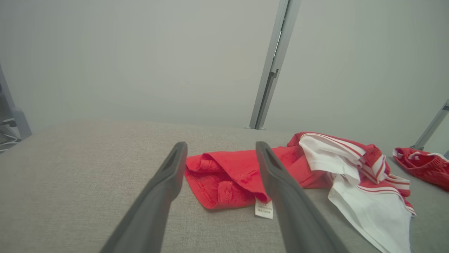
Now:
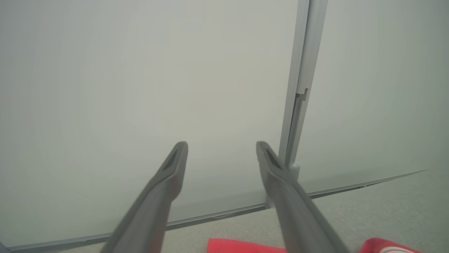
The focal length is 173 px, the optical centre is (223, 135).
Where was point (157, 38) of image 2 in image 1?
[188, 14]
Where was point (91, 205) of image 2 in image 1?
[116, 117]
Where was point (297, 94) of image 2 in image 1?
[271, 72]
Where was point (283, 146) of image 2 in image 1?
[256, 112]
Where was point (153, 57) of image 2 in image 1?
[183, 25]
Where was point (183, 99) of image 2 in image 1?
[195, 57]
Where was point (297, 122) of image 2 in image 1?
[268, 94]
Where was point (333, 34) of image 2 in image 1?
[299, 37]
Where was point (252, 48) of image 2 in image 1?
[244, 34]
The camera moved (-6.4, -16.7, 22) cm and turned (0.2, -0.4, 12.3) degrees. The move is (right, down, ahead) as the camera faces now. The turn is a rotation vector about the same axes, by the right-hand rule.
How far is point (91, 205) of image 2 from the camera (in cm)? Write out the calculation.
Same point in image 1: (116, 117)
Lens distortion: small
Without the rotation = (116, 117) rotated by (-0.2, 0.4, -12.3) degrees = (116, 141)
Shift in y = 141 - 205 = -64 px
Pixels from centre = 141 - 135 = 6 px
Depth = (focal length * move down - pixels from centre * move ahead) / shift = (173 * (-16.7) - 6 * 22) / (-64) = (-2889.1 - 132) / (-64) = -3021.1 / (-64) = 47.2 cm
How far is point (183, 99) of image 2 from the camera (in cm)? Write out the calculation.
Same point in image 1: (195, 57)
Lens distortion: small
Without the rotation = (195, 57) rotated by (-0.2, 0.4, -12.3) degrees = (180, 65)
Shift in y = 65 - 99 = -34 px
Pixels from centre = 65 - 135 = -70 px
Depth = (focal length * move down - pixels from centre * move ahead) / shift = (173 * (-16.7) - (-70) * 22) / (-34) = (-2889.1 - (-1540)) / (-34) = -1349.1 / (-34) = 39.7 cm
